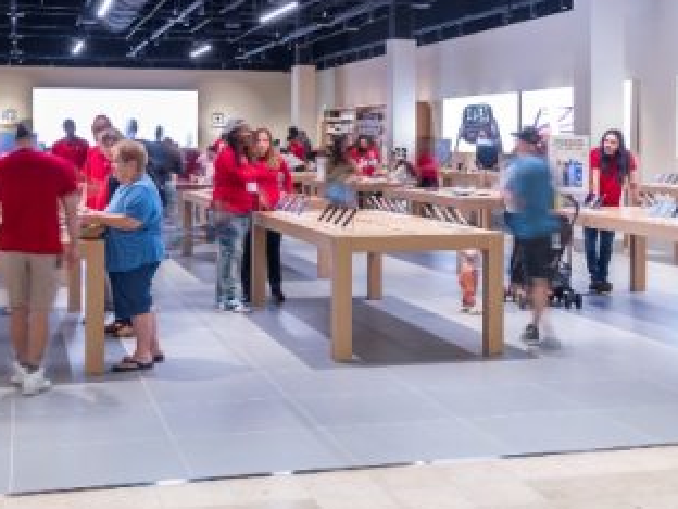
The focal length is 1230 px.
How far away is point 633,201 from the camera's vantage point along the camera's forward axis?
11.2 m

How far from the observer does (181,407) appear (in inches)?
252

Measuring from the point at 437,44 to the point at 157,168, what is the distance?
554 inches

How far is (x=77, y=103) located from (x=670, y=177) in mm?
18554

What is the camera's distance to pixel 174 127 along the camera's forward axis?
3077cm

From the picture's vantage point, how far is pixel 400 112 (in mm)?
24878

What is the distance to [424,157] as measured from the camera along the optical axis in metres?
14.6

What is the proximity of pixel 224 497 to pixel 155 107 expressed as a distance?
27.0 metres

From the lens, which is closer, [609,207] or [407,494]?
[407,494]

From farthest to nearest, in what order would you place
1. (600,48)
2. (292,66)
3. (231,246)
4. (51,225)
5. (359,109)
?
(292,66) → (359,109) → (600,48) → (231,246) → (51,225)

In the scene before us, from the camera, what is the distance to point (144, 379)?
280 inches

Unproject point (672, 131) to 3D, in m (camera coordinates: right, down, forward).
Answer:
(4.25, -1.56, 15.42)

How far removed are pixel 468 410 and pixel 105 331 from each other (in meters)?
2.81

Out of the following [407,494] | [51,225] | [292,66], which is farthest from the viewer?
[292,66]

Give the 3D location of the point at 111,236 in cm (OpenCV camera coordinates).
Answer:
(-130, -11, 723)

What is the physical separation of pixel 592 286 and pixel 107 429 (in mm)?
5904

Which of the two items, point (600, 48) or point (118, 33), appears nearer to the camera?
point (600, 48)

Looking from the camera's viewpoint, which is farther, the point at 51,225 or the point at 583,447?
the point at 51,225

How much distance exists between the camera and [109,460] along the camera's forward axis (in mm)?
5410

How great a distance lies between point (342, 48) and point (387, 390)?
2607 centimetres

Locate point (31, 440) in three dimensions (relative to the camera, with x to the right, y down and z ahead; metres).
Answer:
(-1.38, 0.83, 5.76)

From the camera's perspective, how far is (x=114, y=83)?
106 feet

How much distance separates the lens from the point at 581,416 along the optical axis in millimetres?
6133
